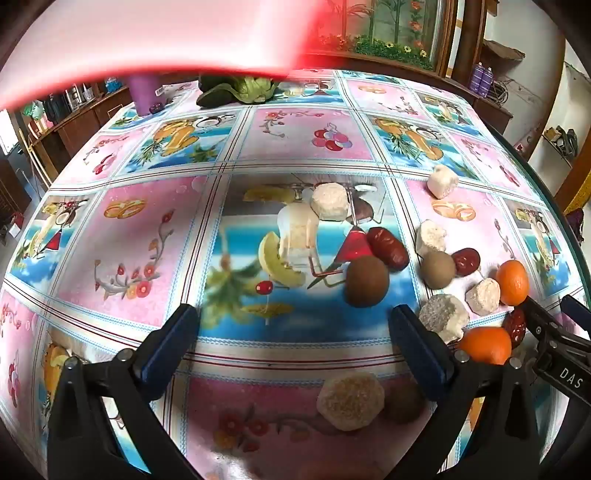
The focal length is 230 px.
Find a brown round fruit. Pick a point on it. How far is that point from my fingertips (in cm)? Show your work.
Where the fingertips would meet: at (292, 302), depth ~ 13.1 cm
Brown round fruit: at (368, 276), depth ~ 10.1 cm
Forward = object depth - fingertip depth = 10.1 - 13.1 = -3.0 cm
Right of the fingertips ~ 3.5 cm
Down from the fingertips ~ -2.0 cm
Total distance = sqrt(forward**2 + right**2 + down**2) = sqrt((-3.0)**2 + 3.5**2 + (-2.0)**2) = 5.0 cm
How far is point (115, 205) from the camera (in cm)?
15.9
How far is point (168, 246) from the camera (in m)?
0.134
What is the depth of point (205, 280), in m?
0.121
